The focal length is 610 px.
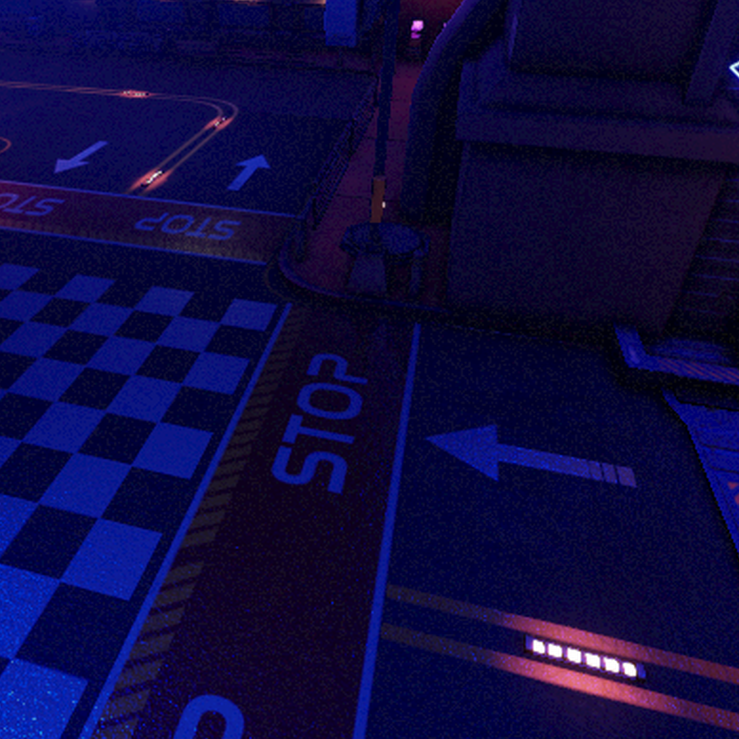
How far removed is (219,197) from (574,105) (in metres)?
9.80

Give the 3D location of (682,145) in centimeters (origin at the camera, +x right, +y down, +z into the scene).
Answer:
(469, -344, 948)

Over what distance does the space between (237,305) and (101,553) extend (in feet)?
18.7

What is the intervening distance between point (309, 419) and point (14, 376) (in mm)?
5162

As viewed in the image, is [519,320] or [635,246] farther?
[519,320]

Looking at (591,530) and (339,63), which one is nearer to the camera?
(591,530)

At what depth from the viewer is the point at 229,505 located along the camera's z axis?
8.46 metres

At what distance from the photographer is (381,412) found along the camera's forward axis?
10131 mm

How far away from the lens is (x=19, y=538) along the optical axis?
7.73 metres

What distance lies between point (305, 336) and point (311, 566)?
470 centimetres

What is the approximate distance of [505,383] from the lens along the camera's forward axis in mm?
10960

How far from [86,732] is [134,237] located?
34.8ft

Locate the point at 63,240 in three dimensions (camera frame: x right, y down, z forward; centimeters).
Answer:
(-736, -308, 1356)

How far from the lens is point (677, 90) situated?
952 centimetres

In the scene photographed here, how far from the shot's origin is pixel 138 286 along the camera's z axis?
12.3 m

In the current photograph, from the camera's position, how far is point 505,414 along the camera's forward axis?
10.4 m

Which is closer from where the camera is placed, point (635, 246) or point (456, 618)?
point (456, 618)

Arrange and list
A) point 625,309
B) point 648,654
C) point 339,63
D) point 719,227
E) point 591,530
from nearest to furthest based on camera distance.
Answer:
1. point 648,654
2. point 591,530
3. point 719,227
4. point 625,309
5. point 339,63

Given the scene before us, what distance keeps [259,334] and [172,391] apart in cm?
213

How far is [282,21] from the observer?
30.5 m

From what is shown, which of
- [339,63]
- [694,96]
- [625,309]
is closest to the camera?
[694,96]

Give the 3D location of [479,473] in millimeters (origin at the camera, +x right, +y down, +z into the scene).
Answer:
(1503, 1405, 9368)

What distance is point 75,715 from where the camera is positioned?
6.39 metres
